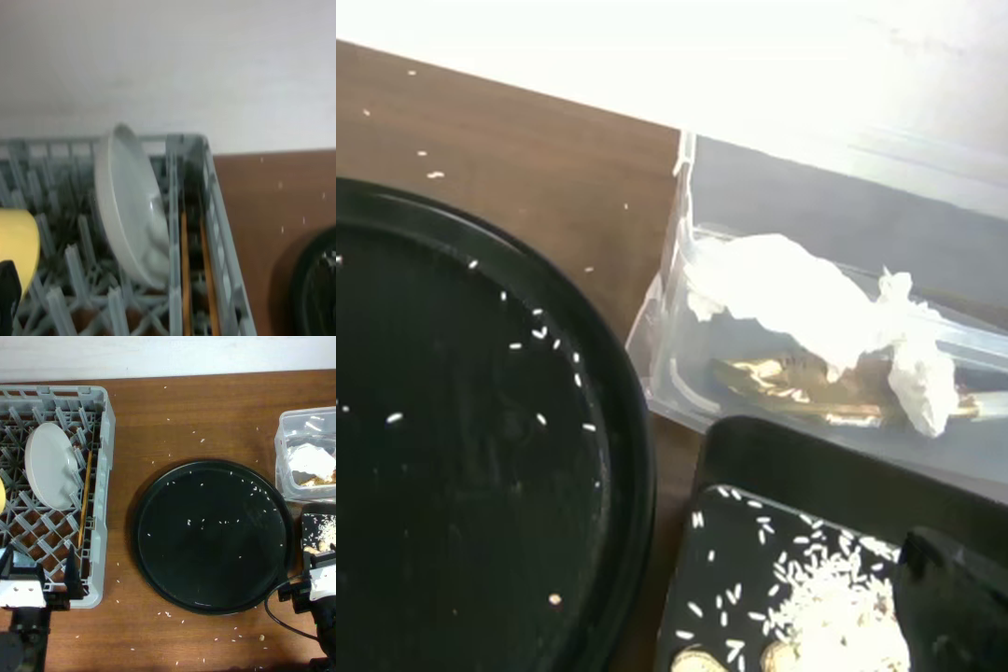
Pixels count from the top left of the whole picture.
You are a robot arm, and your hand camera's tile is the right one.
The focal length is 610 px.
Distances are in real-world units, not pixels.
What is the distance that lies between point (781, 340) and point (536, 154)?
27.8 centimetres

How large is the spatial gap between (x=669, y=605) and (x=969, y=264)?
334mm

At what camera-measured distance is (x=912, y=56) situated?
55.3 cm

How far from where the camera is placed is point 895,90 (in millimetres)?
572

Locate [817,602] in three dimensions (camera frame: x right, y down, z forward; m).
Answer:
(0.059, 0.111, 0.261)

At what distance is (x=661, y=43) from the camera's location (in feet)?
1.812

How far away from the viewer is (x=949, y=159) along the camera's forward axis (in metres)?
0.401

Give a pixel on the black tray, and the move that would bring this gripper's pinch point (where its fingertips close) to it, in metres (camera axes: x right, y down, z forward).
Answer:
[795,458], offset (0.066, 0.020, 0.186)

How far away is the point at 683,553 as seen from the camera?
255 mm

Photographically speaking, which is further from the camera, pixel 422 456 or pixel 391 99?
pixel 391 99

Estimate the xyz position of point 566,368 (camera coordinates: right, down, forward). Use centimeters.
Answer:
(-5.6, 1.7, 31.5)

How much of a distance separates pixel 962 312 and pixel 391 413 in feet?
1.282

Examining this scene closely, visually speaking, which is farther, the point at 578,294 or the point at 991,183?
the point at 991,183

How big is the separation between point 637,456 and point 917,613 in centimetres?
18.6

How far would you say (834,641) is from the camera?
0.820 feet

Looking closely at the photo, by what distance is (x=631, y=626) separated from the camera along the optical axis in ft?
0.759

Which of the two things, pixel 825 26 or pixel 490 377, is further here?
pixel 825 26

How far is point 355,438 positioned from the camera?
0.252m
